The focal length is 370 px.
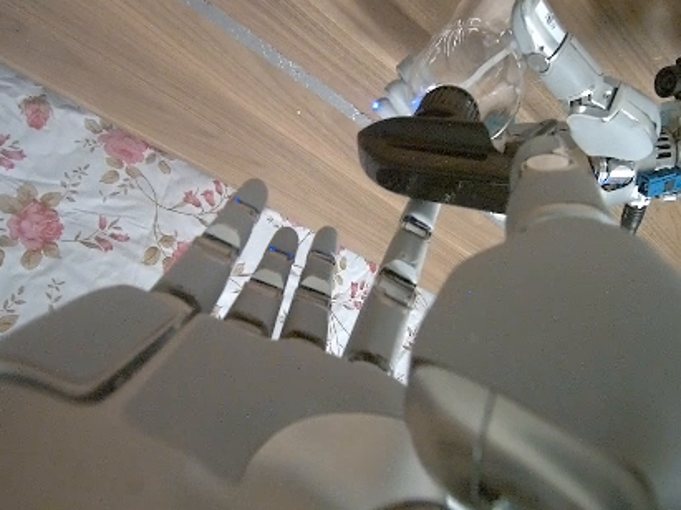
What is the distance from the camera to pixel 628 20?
12.47 inches

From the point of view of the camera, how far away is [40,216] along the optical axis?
46.3 cm

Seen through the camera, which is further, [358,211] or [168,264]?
[358,211]

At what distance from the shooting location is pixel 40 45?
429mm

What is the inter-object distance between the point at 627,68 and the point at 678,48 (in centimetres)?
3.6

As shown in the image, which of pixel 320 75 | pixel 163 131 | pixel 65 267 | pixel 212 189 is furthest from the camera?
pixel 212 189

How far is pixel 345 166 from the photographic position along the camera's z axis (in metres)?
0.528

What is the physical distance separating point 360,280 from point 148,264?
1.256 ft

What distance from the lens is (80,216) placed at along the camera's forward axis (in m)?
0.488

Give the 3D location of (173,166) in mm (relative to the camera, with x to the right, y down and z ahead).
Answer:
(-263, -129, 575)

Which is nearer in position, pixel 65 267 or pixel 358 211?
pixel 65 267

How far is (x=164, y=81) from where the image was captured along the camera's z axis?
1.471 ft

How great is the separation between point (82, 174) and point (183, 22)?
0.847 ft

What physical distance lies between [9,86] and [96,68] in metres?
0.133

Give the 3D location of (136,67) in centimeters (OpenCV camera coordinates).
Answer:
(-24.3, -20.7, 43.5)

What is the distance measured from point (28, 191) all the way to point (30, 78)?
138 millimetres

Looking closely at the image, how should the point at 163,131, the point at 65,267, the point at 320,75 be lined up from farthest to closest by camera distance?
the point at 163,131, the point at 65,267, the point at 320,75

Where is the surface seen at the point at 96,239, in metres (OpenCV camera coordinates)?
(-0.327, -0.020, 0.490)

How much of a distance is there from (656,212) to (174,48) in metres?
0.640

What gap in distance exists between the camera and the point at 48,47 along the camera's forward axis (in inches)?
16.88

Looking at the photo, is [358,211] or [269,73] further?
[358,211]

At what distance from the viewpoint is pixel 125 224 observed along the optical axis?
0.515 meters

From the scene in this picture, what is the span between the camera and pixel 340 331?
680mm
